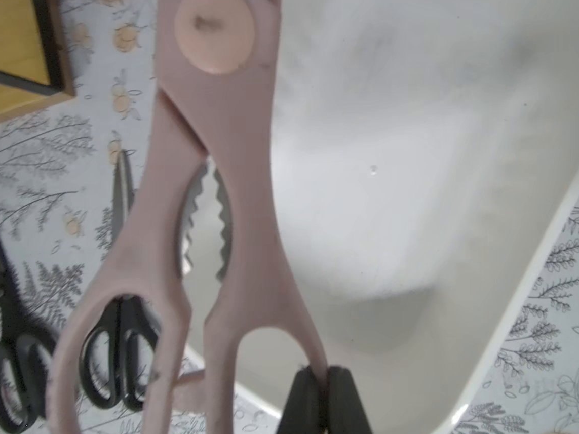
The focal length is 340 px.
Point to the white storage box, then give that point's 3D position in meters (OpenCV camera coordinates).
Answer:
(447,100), at (0.098, -0.067, 0.198)

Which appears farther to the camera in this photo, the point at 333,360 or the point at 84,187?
the point at 84,187

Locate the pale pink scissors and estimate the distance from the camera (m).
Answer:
(208,153), 0.082 m

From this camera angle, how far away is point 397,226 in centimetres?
21.1

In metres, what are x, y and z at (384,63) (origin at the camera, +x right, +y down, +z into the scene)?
(0.061, -0.091, 0.206)

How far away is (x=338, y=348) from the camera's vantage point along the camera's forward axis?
22.8 centimetres

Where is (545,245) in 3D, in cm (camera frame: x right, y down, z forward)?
(10.8, 1.1, 13.4)

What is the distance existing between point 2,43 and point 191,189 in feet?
0.95

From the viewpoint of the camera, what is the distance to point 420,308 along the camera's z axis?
0.21 metres

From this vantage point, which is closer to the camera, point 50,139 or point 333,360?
point 333,360

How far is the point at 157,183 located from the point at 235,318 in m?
0.04

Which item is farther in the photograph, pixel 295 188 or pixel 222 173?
pixel 295 188

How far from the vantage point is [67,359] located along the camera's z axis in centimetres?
9.0

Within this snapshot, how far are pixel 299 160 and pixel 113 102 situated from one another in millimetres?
148

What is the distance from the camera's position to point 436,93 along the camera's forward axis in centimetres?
20.0

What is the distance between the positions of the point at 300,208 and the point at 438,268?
0.09 metres

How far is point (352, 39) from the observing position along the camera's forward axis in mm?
212

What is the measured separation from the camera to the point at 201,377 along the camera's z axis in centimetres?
10.1

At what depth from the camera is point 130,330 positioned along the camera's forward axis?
0.26 meters
